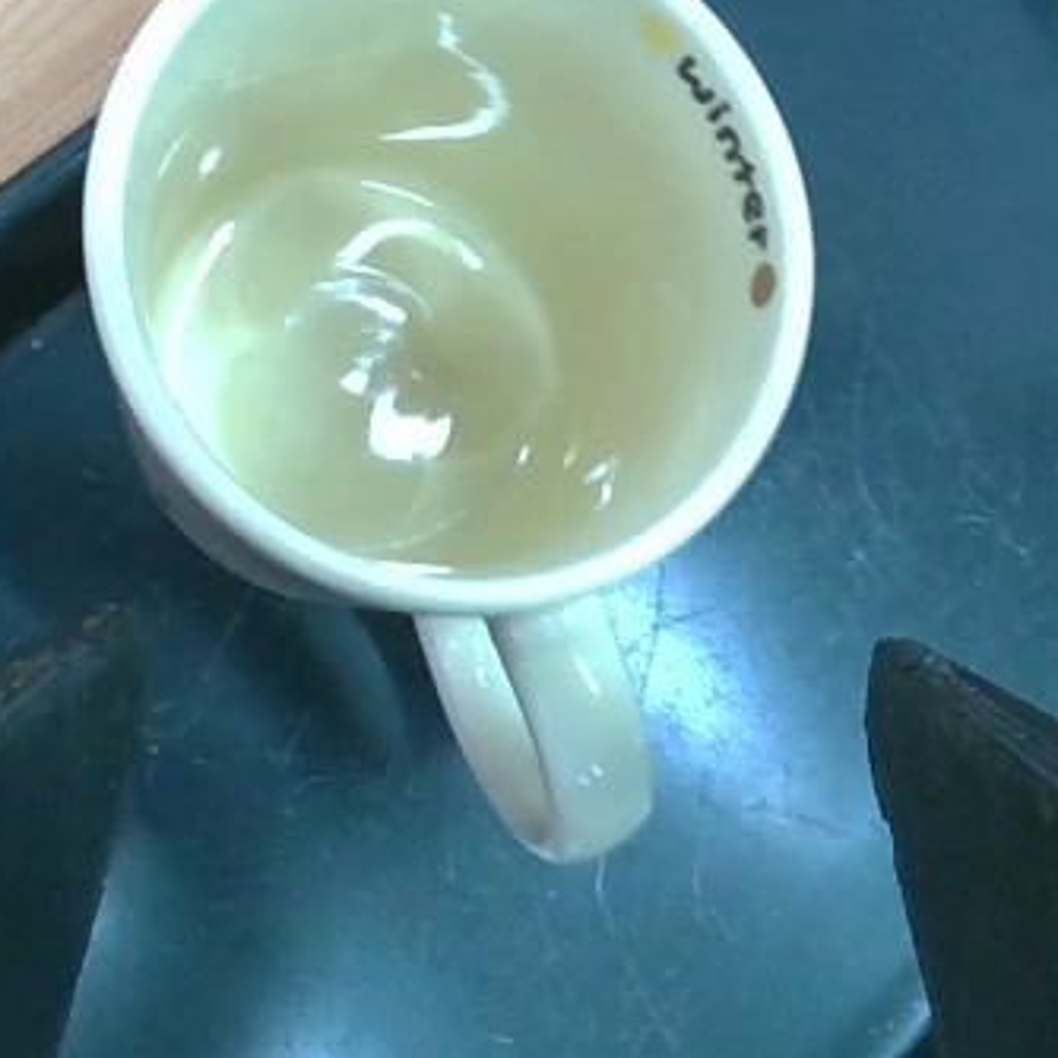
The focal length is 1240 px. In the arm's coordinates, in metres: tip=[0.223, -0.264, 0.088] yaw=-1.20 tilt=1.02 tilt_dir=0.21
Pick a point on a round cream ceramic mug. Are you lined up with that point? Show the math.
Round cream ceramic mug: at (435, 106)
Going straight down, the gripper lands at: (501, 649)
Offset right in the picture ≈ -0.008 m
Offset up in the picture ≈ 0.074 m
Picture right, in the arm's axes = (cos(yaw), sin(yaw)) = (cos(-1.20), sin(-1.20)) = (0.362, -0.932)
Picture up, in the arm's axes = (-sin(yaw), cos(yaw)) = (0.932, 0.362)
Move = offset right × picture right + offset up × picture up = -0.008 × (0.362, -0.932) + 0.074 × (0.932, 0.362) = (0.066, 0.034) m
Target = tip + move = (0.223, -0.264) + (0.066, 0.034) = (0.289, -0.230) m
Distance to move = √(0.066² + 0.034²) = 0.074 m
Lined up (within 0.02 m)? 0.074 ≥ 0.02, so no
